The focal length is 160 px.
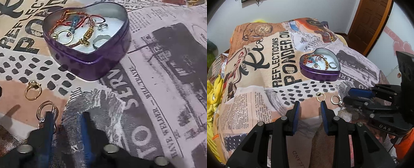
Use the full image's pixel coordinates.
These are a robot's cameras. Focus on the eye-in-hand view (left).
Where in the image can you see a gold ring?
[33,90]

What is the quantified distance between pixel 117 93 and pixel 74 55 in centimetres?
5.2

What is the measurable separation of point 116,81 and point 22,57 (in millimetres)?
123

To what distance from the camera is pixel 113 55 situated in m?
0.161

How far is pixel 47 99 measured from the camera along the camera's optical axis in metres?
0.152

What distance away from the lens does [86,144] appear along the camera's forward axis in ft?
0.280

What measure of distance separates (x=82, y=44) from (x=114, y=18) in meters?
0.056

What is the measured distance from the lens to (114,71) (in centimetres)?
16.7

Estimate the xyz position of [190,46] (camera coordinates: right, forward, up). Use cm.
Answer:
(11.0, 18.1, 4.3)

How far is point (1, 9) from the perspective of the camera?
9.28 inches

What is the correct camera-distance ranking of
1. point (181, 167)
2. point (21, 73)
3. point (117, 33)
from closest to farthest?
1. point (181, 167)
2. point (117, 33)
3. point (21, 73)

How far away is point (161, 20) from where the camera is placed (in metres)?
0.211

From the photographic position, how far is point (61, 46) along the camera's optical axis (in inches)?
6.03

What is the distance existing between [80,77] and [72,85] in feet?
0.039

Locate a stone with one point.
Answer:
(46, 108)

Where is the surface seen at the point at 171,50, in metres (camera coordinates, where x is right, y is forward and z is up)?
(0.081, 0.179, 0.038)

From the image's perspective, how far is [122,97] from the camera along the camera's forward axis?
147mm

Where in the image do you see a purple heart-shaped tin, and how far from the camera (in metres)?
(97,66), 0.151 metres

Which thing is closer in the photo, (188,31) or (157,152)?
(157,152)

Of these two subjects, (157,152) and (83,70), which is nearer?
(157,152)
